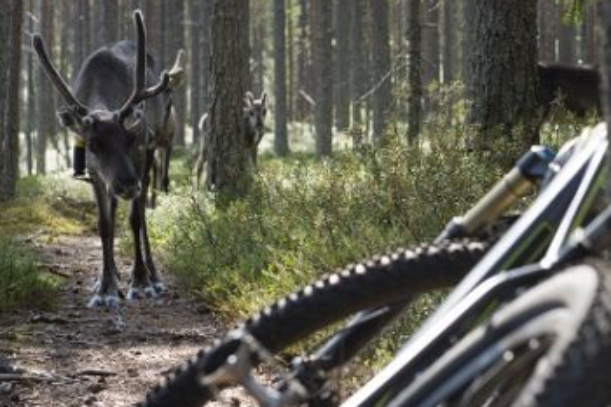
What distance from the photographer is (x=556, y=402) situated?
204 cm

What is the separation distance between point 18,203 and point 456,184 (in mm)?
10404

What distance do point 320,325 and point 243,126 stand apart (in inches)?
438

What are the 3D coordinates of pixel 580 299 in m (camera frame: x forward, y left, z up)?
(2.22, -0.56, -0.20)

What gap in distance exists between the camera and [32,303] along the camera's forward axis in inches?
358

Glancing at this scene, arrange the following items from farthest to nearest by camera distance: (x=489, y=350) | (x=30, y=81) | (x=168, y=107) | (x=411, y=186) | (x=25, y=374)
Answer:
(x=30, y=81)
(x=168, y=107)
(x=411, y=186)
(x=25, y=374)
(x=489, y=350)

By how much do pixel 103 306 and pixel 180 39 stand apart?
25524 mm

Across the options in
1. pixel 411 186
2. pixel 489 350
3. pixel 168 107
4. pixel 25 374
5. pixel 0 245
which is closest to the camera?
pixel 489 350

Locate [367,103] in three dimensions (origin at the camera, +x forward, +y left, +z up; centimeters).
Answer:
(3572, -204, 328)

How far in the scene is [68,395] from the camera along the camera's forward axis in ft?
21.2

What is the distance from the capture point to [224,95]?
1401 centimetres

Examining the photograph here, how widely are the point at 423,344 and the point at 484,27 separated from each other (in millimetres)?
7011

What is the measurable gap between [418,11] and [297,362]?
45.3 feet

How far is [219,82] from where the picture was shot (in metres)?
14.0

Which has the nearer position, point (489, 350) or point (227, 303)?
point (489, 350)

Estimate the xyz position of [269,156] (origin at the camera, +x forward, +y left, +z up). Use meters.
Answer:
(30.14, 0.98, 1.30)

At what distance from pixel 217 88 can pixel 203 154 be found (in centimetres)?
335

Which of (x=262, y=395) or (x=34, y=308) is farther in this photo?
(x=34, y=308)

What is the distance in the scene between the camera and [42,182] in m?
20.7

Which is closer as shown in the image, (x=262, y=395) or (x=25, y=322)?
(x=262, y=395)

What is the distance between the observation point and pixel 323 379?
301 cm

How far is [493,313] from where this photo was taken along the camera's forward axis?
266 centimetres

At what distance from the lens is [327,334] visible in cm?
662
